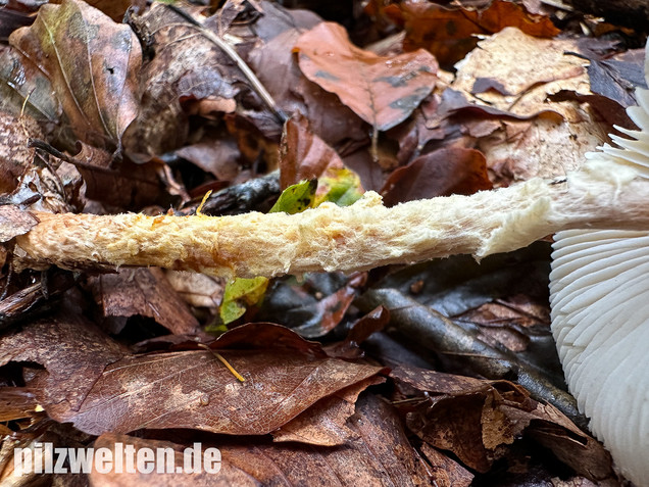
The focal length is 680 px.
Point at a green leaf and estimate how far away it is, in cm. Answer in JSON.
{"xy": [260, 284], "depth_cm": 16.3}
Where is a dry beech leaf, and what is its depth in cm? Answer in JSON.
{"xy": [215, 385], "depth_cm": 13.9}
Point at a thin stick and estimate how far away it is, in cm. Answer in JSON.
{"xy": [236, 59], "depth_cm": 21.2}
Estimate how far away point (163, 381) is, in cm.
13.9
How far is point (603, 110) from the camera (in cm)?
18.3
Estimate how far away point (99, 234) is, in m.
0.146
